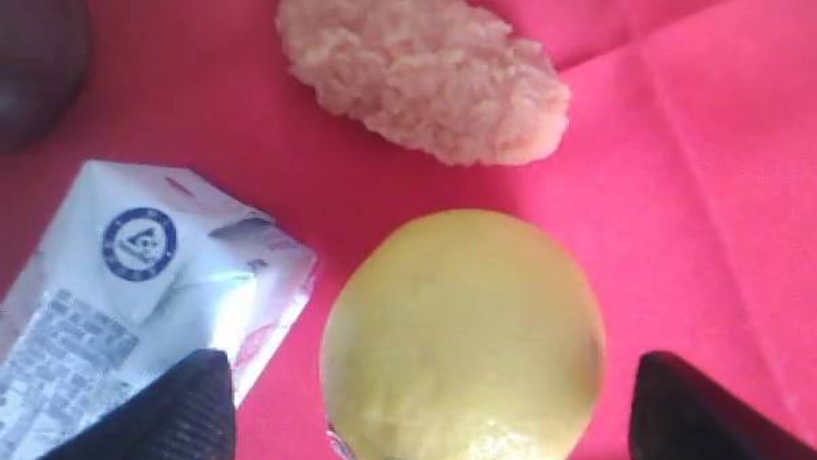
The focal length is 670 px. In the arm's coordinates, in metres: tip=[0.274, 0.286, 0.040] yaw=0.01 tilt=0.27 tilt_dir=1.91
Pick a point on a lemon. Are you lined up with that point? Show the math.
Lemon: at (459, 361)
Spot straight below the gripper: (439, 400)
Offset right in the picture ≈ 0.004 m
Offset up in the picture ≈ 0.010 m
Picture right, in the arm's axes = (cos(yaw), sin(yaw)) = (cos(0.01), sin(0.01)) = (1.000, 0.010)
Picture up, in the arm's axes = (-sin(yaw), cos(yaw)) = (-0.010, 1.000)
Move = offset right × picture right + offset up × picture up = 0.004 × (1.000, 0.010) + 0.010 × (-0.010, 1.000) = (0.004, 0.010) m
New position = tip + move = (0.274, 0.286) + (0.004, 0.010) = (0.278, 0.296) m
Distance to move = √(0.004² + 0.010²) = 0.011 m
Lined up (within 0.02 m)? 0.011 < 0.02, so yes
